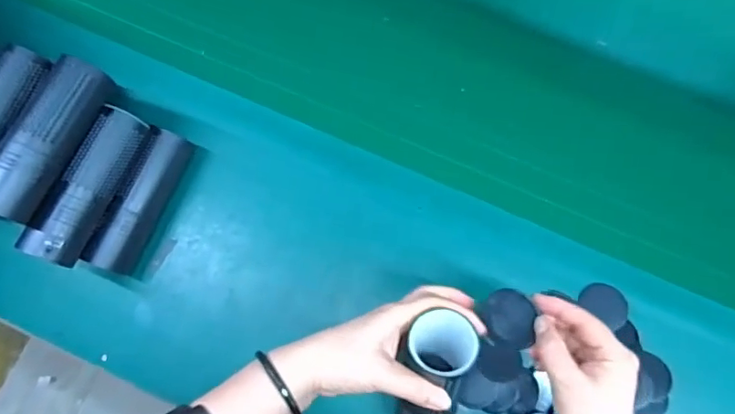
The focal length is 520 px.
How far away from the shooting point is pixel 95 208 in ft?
1.786

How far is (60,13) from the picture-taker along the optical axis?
644 mm

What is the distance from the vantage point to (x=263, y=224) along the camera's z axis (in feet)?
2.043

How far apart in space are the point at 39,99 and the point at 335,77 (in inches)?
13.08

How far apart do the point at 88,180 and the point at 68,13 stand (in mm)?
256

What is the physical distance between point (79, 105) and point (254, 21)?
268 mm

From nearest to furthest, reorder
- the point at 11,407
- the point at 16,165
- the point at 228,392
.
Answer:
the point at 228,392 → the point at 16,165 → the point at 11,407

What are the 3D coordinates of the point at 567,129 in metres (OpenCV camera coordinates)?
(0.270, -0.105, 0.684)

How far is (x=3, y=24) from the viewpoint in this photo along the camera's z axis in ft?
2.030

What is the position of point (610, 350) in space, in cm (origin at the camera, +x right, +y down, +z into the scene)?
(18.0, 10.6, 38.1)

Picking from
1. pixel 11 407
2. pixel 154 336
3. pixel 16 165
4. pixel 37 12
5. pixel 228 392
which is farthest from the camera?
pixel 11 407

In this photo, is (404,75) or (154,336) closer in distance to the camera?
(154,336)

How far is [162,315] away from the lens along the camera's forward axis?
585 millimetres

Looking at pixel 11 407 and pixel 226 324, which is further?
pixel 11 407

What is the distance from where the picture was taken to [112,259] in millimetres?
569

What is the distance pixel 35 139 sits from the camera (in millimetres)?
495

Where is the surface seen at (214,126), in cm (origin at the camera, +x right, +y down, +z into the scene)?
(-19.0, -10.0, 65.0)

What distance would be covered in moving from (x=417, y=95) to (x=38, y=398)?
1.168 metres

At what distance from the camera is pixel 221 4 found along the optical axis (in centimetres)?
70.7

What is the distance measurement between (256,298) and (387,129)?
0.274 m

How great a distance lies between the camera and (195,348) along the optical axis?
56.8cm

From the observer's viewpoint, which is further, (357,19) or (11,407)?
(11,407)

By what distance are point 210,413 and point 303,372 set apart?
67 mm
